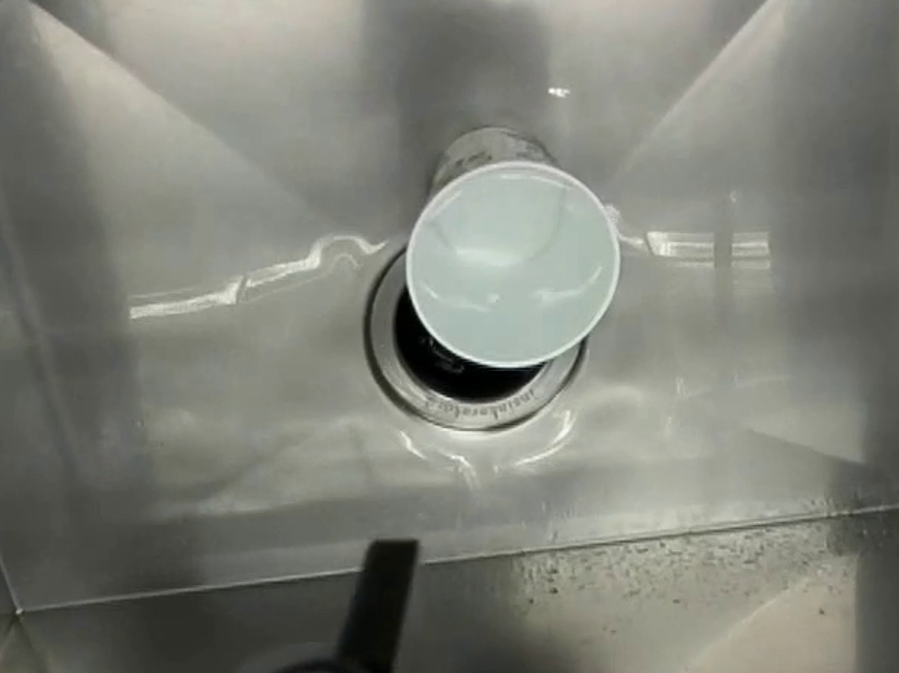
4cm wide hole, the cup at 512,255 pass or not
No
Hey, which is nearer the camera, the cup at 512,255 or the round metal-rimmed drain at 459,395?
The cup
